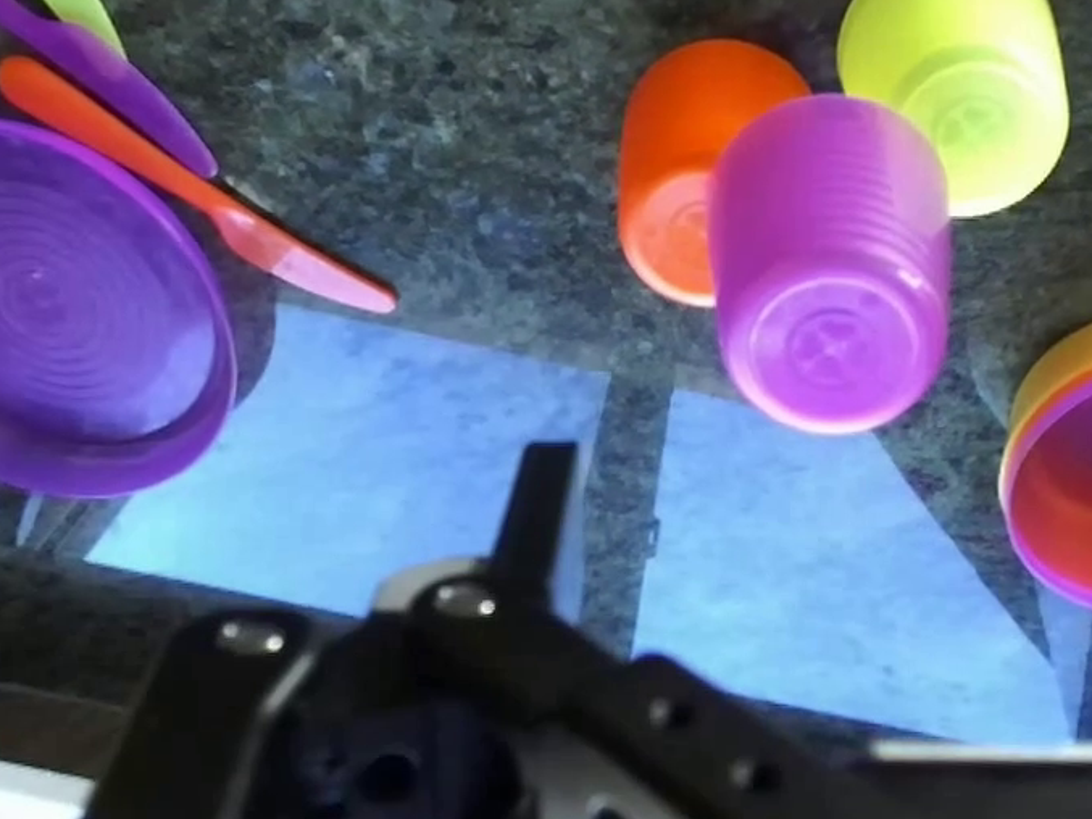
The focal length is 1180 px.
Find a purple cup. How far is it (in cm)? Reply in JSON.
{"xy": [831, 245], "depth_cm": 28.7}
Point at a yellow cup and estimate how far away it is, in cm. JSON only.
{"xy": [947, 37], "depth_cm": 35.0}
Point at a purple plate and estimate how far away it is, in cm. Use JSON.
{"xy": [18, 303], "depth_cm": 51.4}
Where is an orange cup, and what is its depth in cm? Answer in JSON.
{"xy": [679, 149], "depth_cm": 37.3}
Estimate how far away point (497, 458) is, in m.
0.55
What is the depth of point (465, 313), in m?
0.50
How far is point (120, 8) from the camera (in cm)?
44.3
